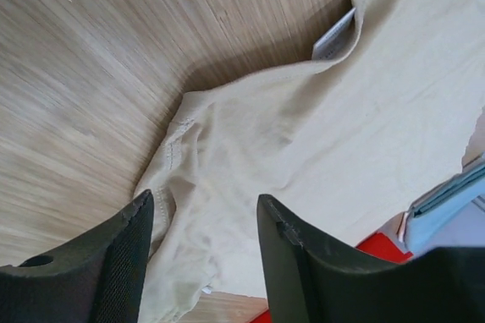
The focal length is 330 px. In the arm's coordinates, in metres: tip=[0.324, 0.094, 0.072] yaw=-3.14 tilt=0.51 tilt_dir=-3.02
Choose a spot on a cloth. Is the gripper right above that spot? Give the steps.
Cloth: at (348, 136)
Where the gripper would land: (155, 115)
Gap right in the image: about 0.181 m
Gap up in the image: about -0.096 m
Image right, in the arm's axes = (cos(yaw), sin(yaw)) = (cos(-3.14), sin(-3.14)) = (-1.000, -0.002)
Image up, in the arm's axes = (-sin(yaw), cos(yaw)) = (0.002, -1.000)
Move = gap right * image right + gap up * image up = 0.181 * (-1.000, -0.002) + (-0.096) * (0.002, -1.000) = (-0.181, 0.096) m
Target = tip + move = (0.324, 0.094) + (-0.181, 0.096) = (0.143, 0.190) m
Distance to move = sqrt((-0.181)^2 + 0.096^2) = 0.205 m
Lined up (within 0.02 m)? 0.205 >= 0.02, so no
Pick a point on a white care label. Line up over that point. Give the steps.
White care label: at (333, 41)
Where the gripper would land: (155, 115)
Gap right in the image: about 0.121 m
Gap up in the image: about 0.017 m
Image right, in the arm's axes = (cos(yaw), sin(yaw)) = (cos(-3.14), sin(-3.14)) = (-1.000, -0.002)
Image up, in the arm's axes = (-sin(yaw), cos(yaw)) = (0.002, -1.000)
Move = gap right * image right + gap up * image up = 0.121 * (-1.000, -0.002) + 0.017 * (0.002, -1.000) = (-0.121, -0.017) m
Target = tip + move = (0.324, 0.094) + (-0.121, -0.017) = (0.203, 0.077) m
Distance to move = sqrt((-0.121)^2 + (-0.017)^2) = 0.122 m
Lined up to begin with (within 0.02 m)? 0.122 >= 0.02, so no
